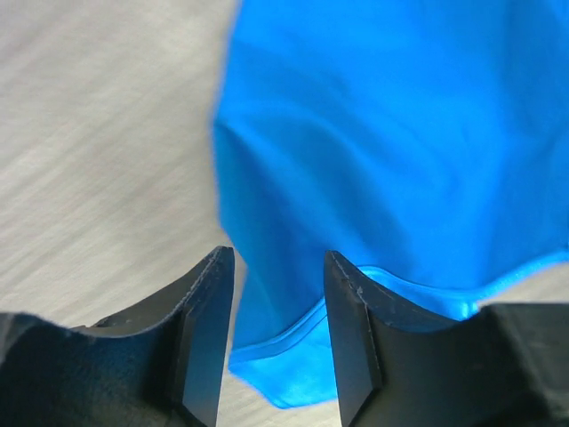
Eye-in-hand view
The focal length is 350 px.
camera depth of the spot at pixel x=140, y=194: 233 millimetres
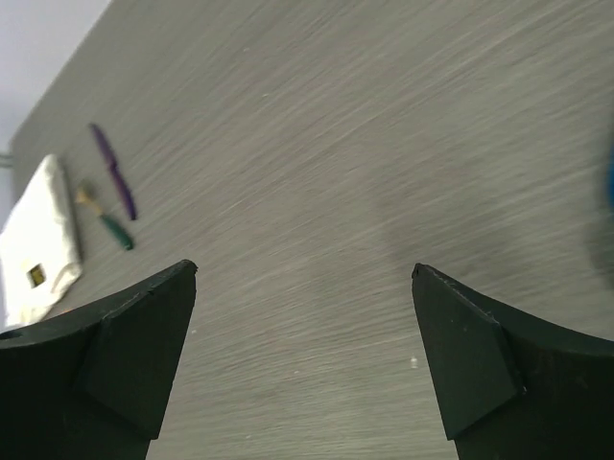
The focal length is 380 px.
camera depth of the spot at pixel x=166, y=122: 475 millimetres
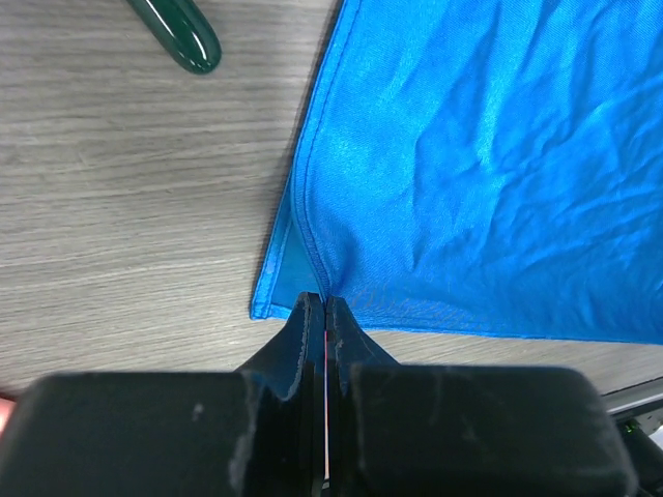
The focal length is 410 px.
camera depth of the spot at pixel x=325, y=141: 163 millimetres
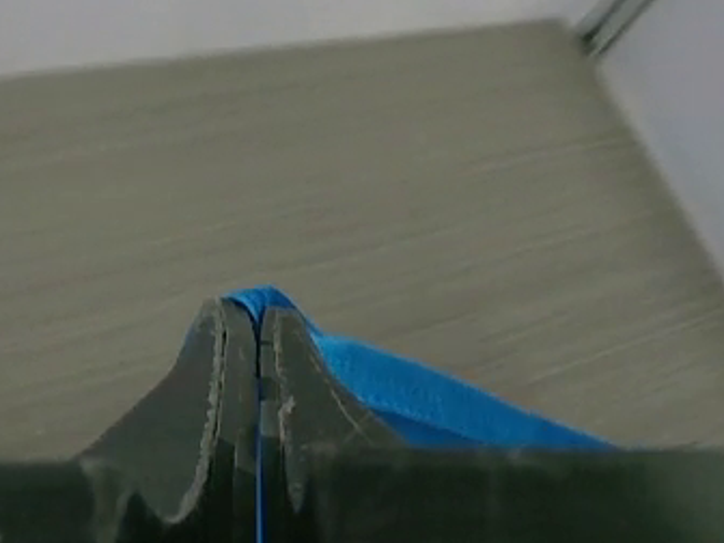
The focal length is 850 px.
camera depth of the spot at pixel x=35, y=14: 541 millimetres
